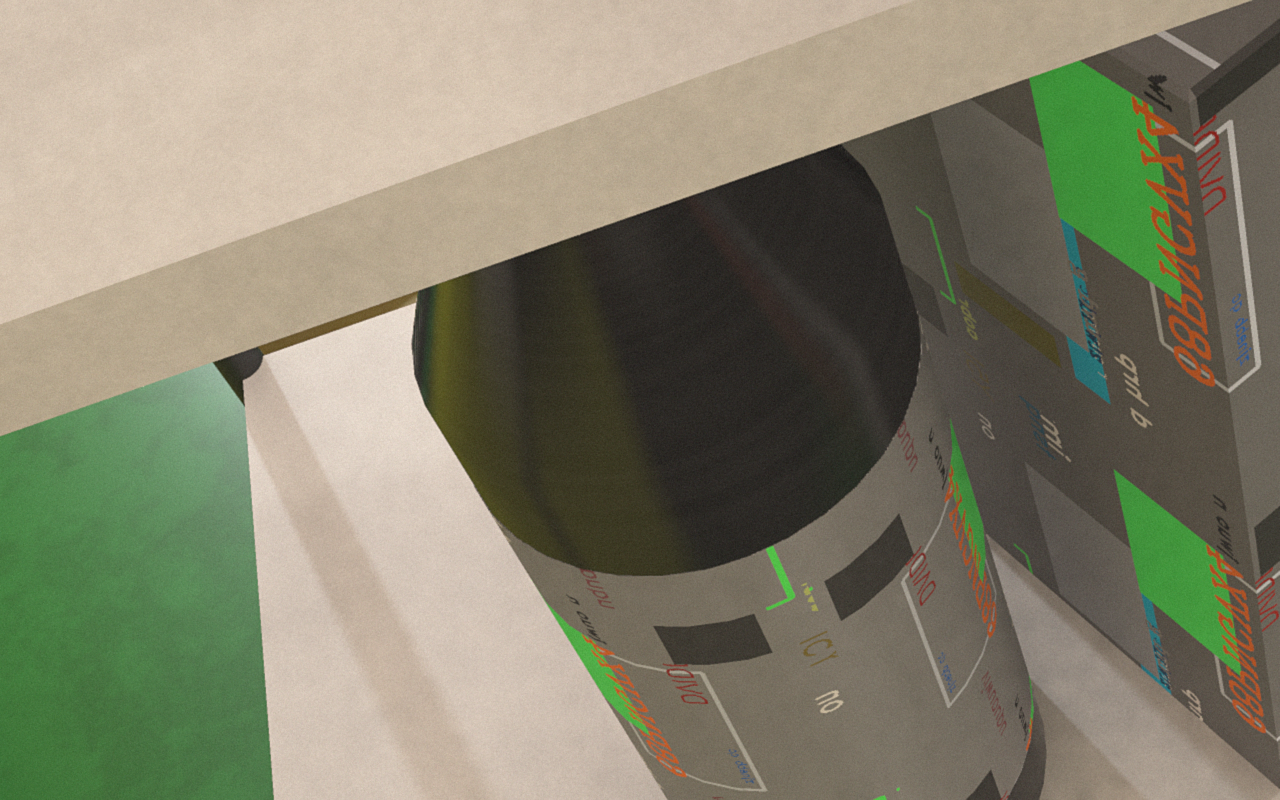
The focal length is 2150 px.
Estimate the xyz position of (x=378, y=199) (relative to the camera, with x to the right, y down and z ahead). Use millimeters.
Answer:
(-22, -17, 182)

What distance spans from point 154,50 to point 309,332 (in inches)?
21.99

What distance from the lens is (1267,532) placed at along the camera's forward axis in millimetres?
285

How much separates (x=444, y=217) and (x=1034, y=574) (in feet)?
0.699

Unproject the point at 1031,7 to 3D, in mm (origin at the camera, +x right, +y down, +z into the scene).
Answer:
(33, -33, 179)

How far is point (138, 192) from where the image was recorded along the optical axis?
0.624 ft

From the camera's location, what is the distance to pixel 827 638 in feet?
0.915

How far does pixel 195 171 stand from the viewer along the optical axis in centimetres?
19.0

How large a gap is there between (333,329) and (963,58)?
0.594 metres

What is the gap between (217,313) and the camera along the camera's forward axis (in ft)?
0.619

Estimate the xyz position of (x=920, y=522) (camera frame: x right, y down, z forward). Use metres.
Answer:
(0.036, 0.016, 0.279)

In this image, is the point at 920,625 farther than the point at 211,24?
Yes

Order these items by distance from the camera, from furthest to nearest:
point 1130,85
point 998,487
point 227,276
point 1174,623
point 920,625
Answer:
point 998,487
point 1174,623
point 920,625
point 1130,85
point 227,276

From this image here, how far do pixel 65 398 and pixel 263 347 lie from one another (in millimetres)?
557

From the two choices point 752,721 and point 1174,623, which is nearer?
point 752,721

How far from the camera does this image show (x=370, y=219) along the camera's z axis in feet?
0.602

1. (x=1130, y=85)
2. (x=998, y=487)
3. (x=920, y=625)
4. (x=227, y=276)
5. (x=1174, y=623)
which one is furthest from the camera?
(x=998, y=487)

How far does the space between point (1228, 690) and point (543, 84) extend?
0.189 metres

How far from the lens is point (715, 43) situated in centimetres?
18.0

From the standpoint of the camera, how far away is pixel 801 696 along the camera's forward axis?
287mm

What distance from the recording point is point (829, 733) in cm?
29.5

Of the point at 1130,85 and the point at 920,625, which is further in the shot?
the point at 920,625

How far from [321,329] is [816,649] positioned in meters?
0.500
